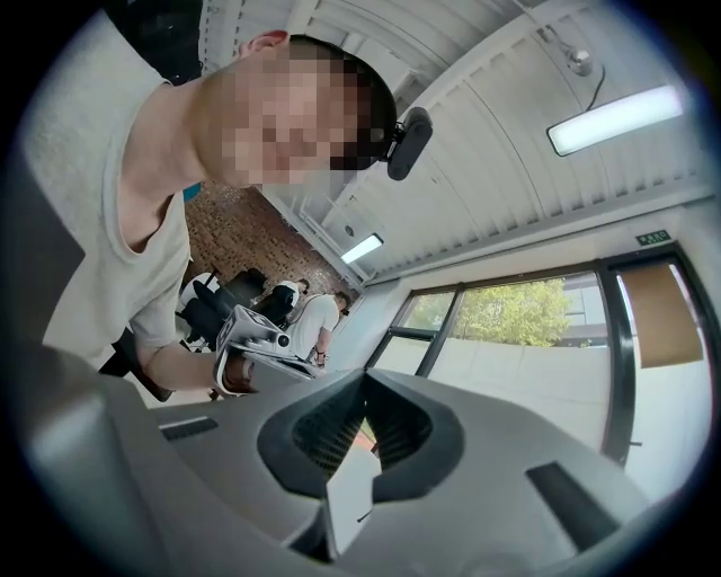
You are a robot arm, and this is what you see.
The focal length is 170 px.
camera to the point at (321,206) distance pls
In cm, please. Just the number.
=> 307.3
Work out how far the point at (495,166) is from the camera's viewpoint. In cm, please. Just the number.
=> 111.3
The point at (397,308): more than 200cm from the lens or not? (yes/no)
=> yes
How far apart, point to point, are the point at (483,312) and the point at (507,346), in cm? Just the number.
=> 49.5
